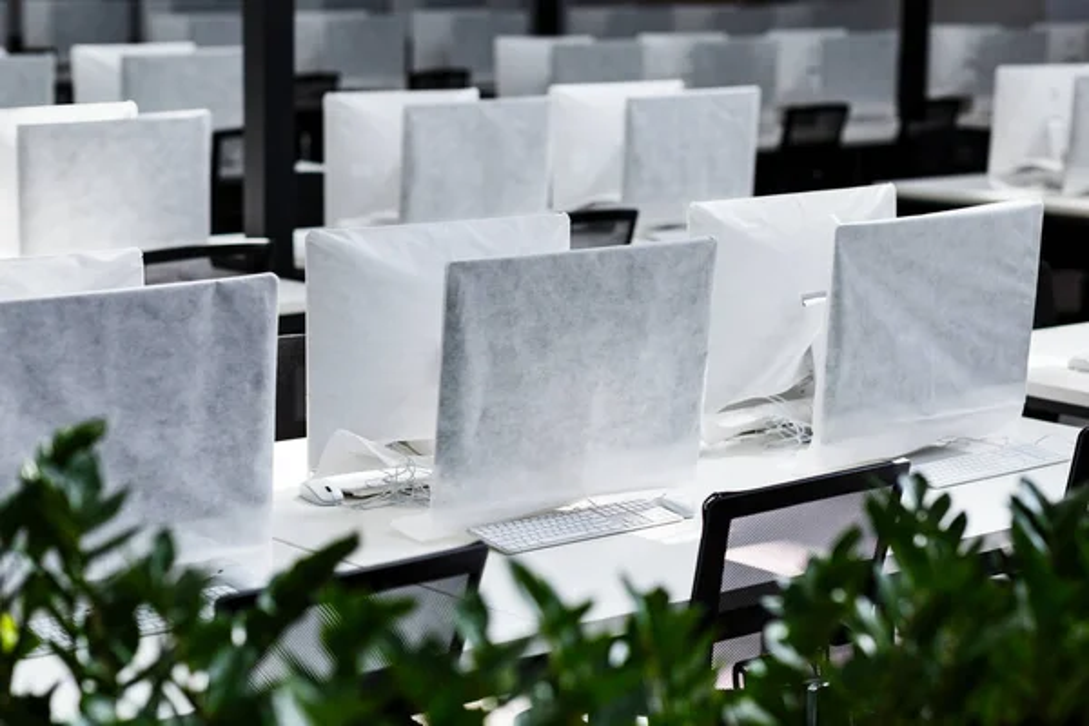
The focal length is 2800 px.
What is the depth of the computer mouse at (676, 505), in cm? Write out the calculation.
Opposite edges: (661, 496), (696, 514)
True span: about 6.0 cm
Apparent span = sqrt((696 - 661)^2 + (514 - 496)^2) = 39 px
Depth = focal length * true span / apparent span = 2800 * 6.0 / 39 = 430.8 cm
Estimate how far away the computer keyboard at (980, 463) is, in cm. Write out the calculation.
Opposite edges: (914, 472), (1059, 452)
True span: about 24.5 cm
Apparent span = sqrt((1059 - 914)^2 + (472 - 452)^2) = 146 px
Depth = focal length * true span / apparent span = 2800 * 24.5 / 146 = 469.9 cm
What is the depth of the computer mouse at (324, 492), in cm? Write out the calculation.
Opposite edges: (299, 494), (343, 494)
True span: about 6.9 cm
Apparent span = 343 - 299 = 44 px
Depth = focal length * true span / apparent span = 2800 * 6.9 / 44 = 439.1 cm
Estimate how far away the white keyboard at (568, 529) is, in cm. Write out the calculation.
Opposite edges: (484, 542), (688, 504)
True span: about 30.5 cm
Apparent span = sqrt((688 - 484)^2 + (542 - 504)^2) = 208 px
Depth = focal length * true span / apparent span = 2800 * 30.5 / 208 = 410.6 cm
